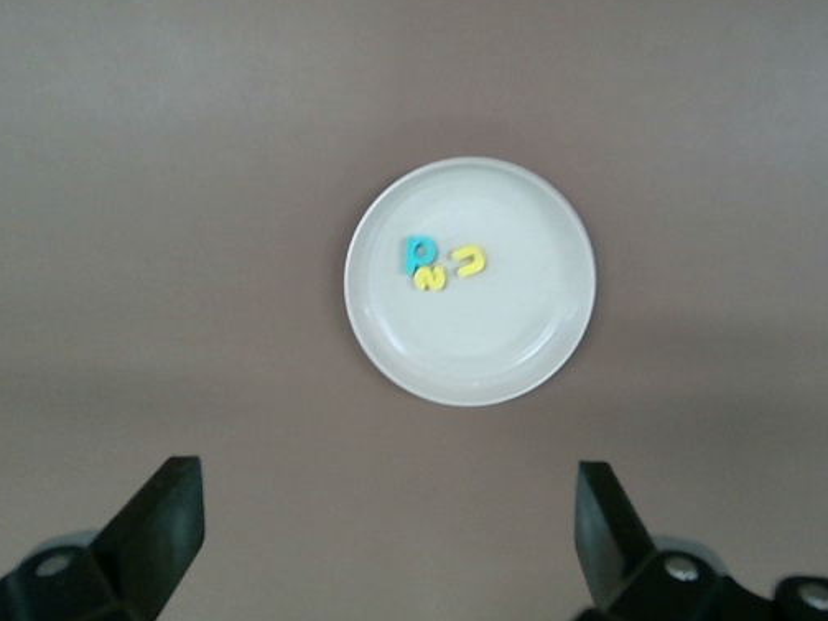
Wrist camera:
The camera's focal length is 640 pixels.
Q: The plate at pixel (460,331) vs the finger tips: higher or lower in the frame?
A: higher
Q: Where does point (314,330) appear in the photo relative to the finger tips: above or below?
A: above
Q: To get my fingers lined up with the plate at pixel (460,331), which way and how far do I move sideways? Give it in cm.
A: right 3.3
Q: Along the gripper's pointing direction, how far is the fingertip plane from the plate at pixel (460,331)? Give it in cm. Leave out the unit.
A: 36.0
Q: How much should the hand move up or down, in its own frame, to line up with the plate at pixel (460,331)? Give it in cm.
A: down 5.6
